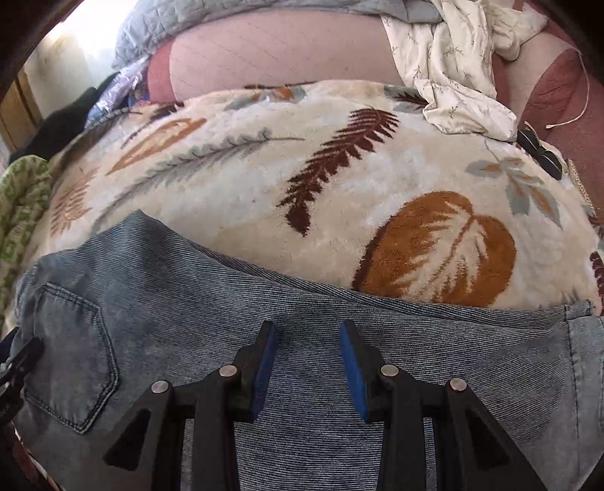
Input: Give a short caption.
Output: Gripper over denim on patterned bedding
Input: which of point (424,139) and the blanket @ (339,181) does the camera see from farther away
Output: Point (424,139).
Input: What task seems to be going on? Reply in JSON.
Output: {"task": "handling a denim garment"}
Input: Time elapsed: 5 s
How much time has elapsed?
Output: 5 seconds have elapsed.
Input: Taking depth into account, what's the distance between point (424,139) and the blanket @ (339,181) in centimetres?
Output: Approx. 14.0 cm.
Input: What margin of depth does point (176,148) have over point (438,322) in centimetres?
Output: Approx. 12.4 cm.
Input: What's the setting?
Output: a bed or sofa with blankets
